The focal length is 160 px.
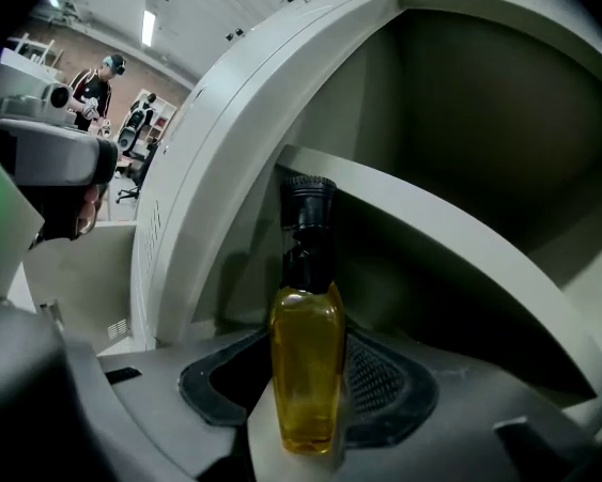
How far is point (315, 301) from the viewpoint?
8.1 centimetres

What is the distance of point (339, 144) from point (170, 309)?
0.22 meters

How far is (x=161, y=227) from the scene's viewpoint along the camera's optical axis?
10.9 cm

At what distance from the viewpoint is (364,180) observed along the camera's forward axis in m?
0.09

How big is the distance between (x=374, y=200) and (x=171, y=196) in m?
0.14

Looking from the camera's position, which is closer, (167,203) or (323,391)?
(323,391)

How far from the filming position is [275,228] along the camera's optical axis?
0.515ft

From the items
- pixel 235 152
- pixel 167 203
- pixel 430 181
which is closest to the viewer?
pixel 235 152

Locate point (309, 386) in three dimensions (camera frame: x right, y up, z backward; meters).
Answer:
(0.004, -0.089, -0.078)

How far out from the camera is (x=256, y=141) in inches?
3.12

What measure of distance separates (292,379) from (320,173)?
0.13 meters

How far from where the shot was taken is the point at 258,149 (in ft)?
0.27

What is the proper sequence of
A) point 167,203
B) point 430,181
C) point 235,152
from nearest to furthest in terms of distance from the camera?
point 235,152, point 167,203, point 430,181

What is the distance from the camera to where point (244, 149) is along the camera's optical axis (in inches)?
3.08

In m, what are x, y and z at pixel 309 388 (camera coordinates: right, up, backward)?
(0.005, -0.091, -0.078)

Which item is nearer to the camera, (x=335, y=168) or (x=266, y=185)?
(x=335, y=168)

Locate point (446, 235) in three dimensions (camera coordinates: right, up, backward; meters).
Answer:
(0.066, 0.003, -0.059)

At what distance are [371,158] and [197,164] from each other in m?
0.24

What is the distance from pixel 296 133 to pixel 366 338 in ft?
0.53

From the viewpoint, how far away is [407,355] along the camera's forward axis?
0.05 meters

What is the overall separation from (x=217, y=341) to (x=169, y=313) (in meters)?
0.06

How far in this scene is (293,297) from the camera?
0.276ft

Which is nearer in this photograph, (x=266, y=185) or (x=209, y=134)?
(x=209, y=134)
